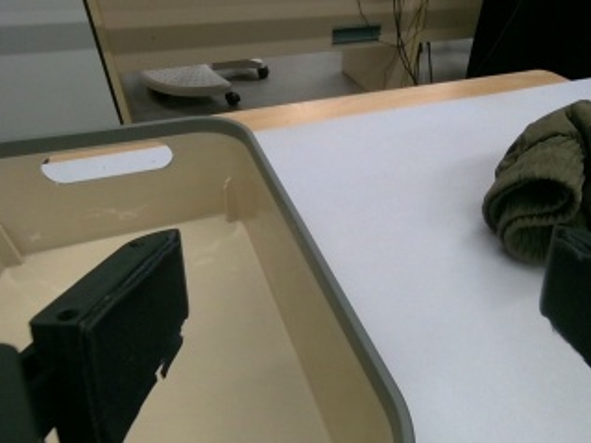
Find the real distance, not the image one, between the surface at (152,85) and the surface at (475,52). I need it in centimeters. 138
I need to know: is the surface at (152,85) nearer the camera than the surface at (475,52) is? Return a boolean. False
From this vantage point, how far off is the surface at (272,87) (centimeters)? 203
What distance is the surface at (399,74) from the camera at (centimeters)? 172
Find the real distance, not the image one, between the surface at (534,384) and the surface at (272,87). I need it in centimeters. 197
